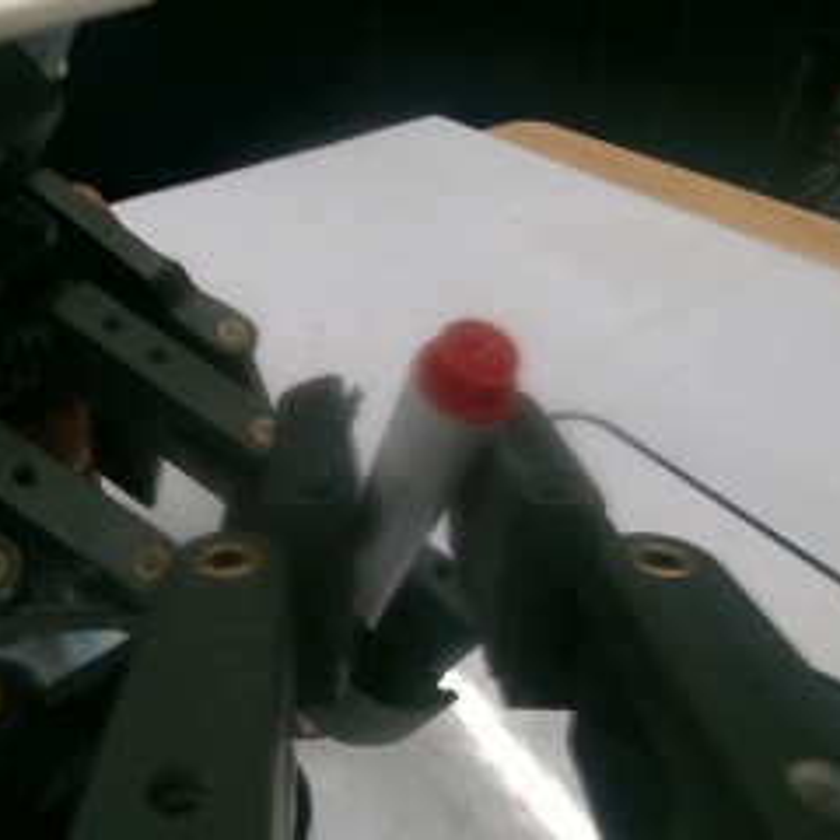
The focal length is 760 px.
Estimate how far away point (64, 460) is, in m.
0.153
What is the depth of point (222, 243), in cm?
40.5
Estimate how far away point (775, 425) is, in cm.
27.4
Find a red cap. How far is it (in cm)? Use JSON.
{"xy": [470, 372], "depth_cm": 7.7}
